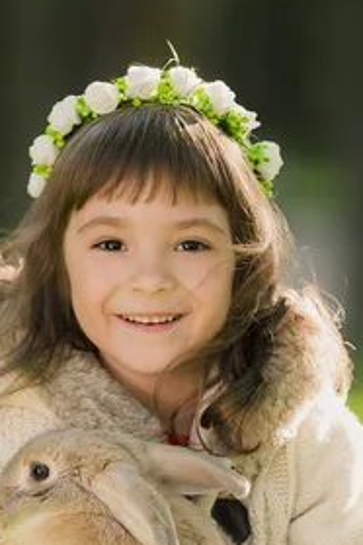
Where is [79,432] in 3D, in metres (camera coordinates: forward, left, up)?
(2.75, 0.14, -0.22)

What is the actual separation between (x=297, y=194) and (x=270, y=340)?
26.0 meters

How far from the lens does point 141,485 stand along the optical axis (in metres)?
2.57

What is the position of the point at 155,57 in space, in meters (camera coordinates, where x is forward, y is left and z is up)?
(11.41, 0.15, 1.24)

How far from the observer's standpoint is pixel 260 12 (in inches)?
1459

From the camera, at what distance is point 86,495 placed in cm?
268

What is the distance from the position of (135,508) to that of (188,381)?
1.77ft

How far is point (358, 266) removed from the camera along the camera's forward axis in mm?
12639

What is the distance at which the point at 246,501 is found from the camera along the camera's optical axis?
2.98 m

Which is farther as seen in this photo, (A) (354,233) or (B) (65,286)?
(A) (354,233)

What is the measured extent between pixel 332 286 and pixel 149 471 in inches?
503

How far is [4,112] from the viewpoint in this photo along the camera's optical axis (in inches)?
537

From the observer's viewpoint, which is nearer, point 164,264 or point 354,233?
point 164,264

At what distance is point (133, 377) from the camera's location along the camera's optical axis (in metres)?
3.05

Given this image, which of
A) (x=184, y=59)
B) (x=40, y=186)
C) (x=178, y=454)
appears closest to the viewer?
(x=178, y=454)

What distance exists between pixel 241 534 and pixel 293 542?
0.27ft

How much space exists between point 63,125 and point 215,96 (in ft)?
0.81

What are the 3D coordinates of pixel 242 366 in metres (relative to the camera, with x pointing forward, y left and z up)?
(3.03, -0.09, -0.14)

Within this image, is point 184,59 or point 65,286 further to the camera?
point 184,59

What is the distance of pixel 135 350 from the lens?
295cm

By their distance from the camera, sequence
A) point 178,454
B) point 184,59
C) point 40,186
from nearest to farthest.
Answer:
point 178,454, point 40,186, point 184,59

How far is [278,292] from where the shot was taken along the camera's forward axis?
10.2 ft

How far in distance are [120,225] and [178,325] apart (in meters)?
0.17
